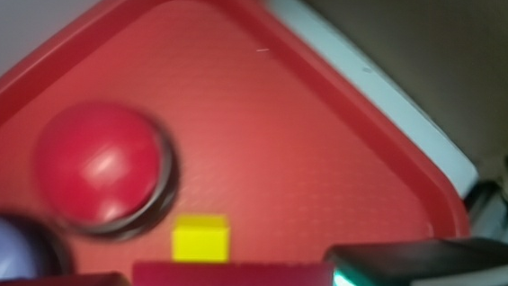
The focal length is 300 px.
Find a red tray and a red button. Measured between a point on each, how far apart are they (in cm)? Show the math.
Red tray: pixel (287, 151), depth ≈ 20.5 cm
Red button: pixel (96, 153), depth ≈ 15.6 cm
Offset in the image plane ≈ 11.1 cm
Depth offset = 20.5 - 15.6 = 4.9 cm
Straight-line distance = √(offset in the image plane² + depth offset²) = √(11.1² + 4.9²) = 12.1 cm
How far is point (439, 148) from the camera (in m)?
0.222
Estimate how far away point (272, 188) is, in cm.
19.9
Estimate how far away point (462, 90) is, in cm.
19.2
